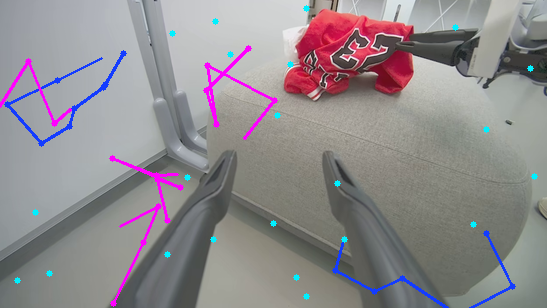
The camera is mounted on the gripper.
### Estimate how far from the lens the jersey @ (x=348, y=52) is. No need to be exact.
12 inches

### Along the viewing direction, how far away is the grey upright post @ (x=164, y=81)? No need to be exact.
22 inches

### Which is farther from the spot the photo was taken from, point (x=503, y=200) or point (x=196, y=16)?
Point (x=196, y=16)

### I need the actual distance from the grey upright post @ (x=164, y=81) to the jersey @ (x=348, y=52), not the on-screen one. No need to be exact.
19 inches

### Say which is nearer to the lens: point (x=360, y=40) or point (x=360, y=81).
Point (x=360, y=40)

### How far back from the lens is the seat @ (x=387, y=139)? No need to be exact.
11 inches

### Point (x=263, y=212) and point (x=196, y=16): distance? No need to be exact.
21 inches

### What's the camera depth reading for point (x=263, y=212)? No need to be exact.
18 inches

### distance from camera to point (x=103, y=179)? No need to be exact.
20 inches

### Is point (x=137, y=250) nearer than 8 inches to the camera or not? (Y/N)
N

